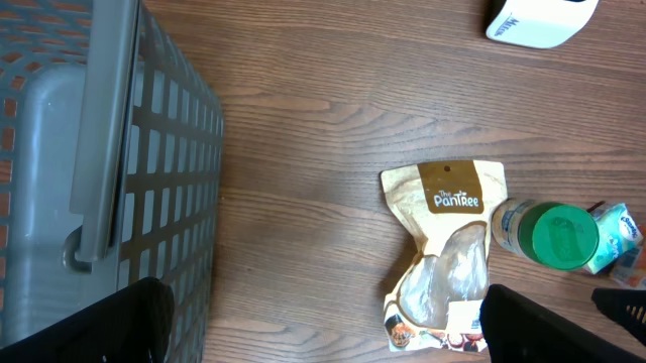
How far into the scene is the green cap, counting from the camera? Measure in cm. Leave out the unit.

32.1

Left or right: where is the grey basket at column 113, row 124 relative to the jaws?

left

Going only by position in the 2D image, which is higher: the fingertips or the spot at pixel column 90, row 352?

the fingertips

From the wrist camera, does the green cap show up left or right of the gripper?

right

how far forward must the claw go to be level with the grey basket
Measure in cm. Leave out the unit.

5.7

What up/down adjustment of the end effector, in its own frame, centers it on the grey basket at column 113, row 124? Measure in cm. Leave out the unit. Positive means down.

-3.6

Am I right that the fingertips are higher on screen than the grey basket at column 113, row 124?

no

